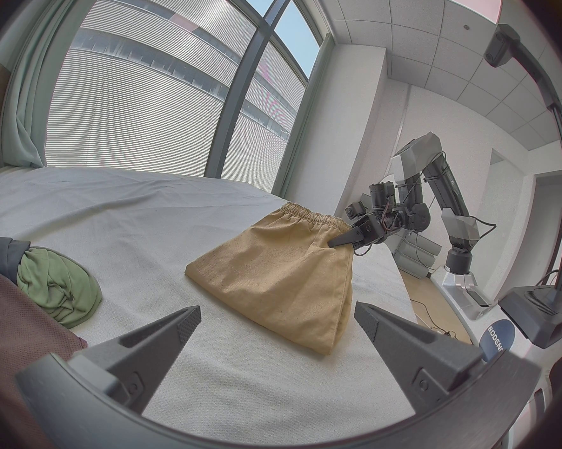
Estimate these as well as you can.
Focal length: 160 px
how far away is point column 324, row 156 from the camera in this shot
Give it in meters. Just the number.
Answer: 2.01
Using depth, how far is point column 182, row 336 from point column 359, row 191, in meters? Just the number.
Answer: 2.84
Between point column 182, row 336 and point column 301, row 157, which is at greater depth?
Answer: point column 301, row 157
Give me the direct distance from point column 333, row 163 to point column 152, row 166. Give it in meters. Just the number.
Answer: 1.93
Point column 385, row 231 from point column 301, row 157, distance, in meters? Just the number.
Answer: 2.02
